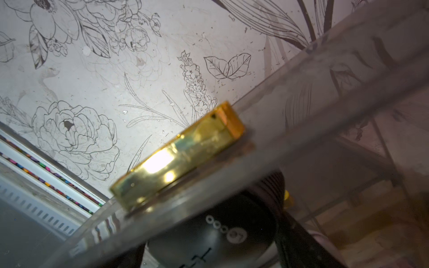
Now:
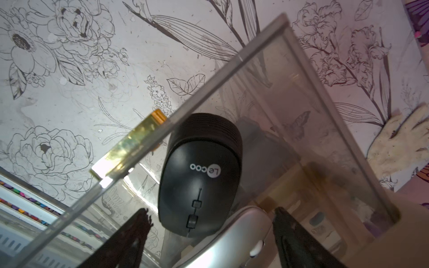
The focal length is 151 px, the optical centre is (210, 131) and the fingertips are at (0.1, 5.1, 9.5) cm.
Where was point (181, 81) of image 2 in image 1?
[221, 61]
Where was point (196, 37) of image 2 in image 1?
[246, 4]
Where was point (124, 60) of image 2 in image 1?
[155, 29]
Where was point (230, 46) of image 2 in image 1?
[290, 18]
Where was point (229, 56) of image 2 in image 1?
[286, 32]
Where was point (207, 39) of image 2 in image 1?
[261, 7]
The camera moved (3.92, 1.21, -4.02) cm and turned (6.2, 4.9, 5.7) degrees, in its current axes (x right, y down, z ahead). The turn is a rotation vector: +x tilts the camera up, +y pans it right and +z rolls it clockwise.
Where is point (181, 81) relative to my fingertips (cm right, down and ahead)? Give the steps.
In image 1: (221, 61)
Lens distortion: small
Without the rotation = (221, 61) rotated by (-6.2, -4.9, -5.7) degrees = (202, 80)
Disparity in x = 202 - 181 = 21 px
Pixels from centre = 202 - 210 = -8 px
Depth = (focal length * move right - pixels from centre * move ahead) / disparity = (151 * 3.92 - (-8) * (-4.02)) / 21 = (591.92 - 32.16) / 21 = 559.76 / 21 = 26.7 cm
Right of the camera: about -5.2 cm
Down from the camera: about -8.2 cm
From the fingertips = (right, down, depth) - fingertips = (-5.2, -8.2, 26.7) - (0.1, 5.1, 9.5) = (-5.3, -13.3, 17.2) cm
Would the fingertips close on that exact spot? no
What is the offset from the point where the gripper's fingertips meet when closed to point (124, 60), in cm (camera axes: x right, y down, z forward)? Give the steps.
In image 1: (155, 29)
Lens distortion: small, but non-square pixels can throw off triangulation
Depth: about 24.5 cm
Right of the camera: about -14.1 cm
Down from the camera: about -10.7 cm
From the fingertips = (right, down, depth) - fingertips = (-14.1, -10.7, 24.5) - (0.1, 5.1, 9.5) = (-14.2, -15.8, 15.0) cm
Would the fingertips close on that exact spot? no
